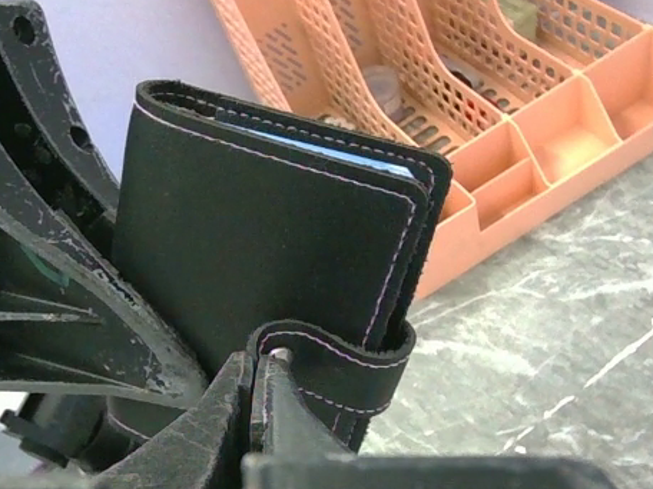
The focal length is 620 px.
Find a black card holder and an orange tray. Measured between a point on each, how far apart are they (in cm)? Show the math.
Black card holder: at (279, 209), depth: about 13.8 cm
Orange tray: at (562, 102), depth: about 59.0 cm
Offset across the image: about 31.2 cm
Depth offset = 59.0 - 13.8 = 45.2 cm
Distance = sqrt(offset across the image^2 + depth offset^2) = sqrt(31.2^2 + 45.2^2) = 54.9 cm
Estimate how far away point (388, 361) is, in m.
0.15
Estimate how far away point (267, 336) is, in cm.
14.9
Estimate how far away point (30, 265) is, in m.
0.17
